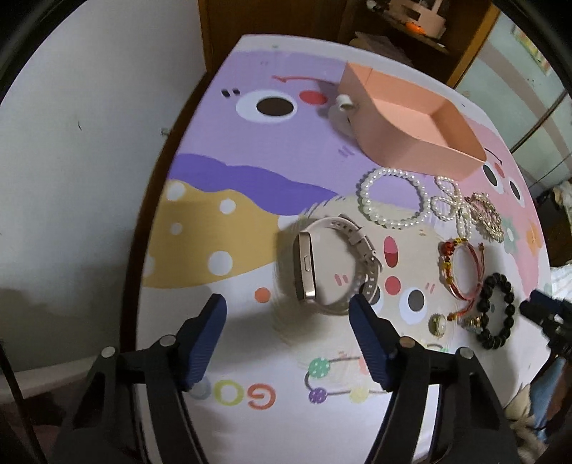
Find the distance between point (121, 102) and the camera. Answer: 0.458 m.
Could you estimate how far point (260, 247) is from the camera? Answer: 0.154 m.
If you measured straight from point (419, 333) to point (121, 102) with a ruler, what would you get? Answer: 0.893 m.
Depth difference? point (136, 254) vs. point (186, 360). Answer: 0.668 m.
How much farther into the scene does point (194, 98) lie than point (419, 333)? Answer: 0.887 m.
